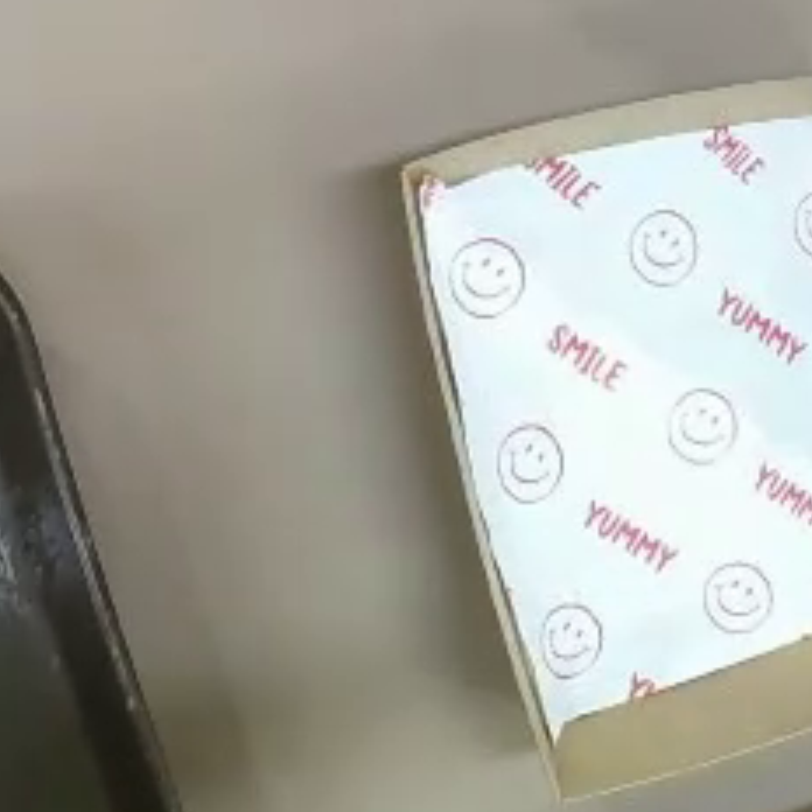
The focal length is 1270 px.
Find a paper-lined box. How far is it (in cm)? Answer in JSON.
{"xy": [712, 330], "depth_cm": 29.9}
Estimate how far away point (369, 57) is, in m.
0.279
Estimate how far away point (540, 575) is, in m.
0.303
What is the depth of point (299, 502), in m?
0.290
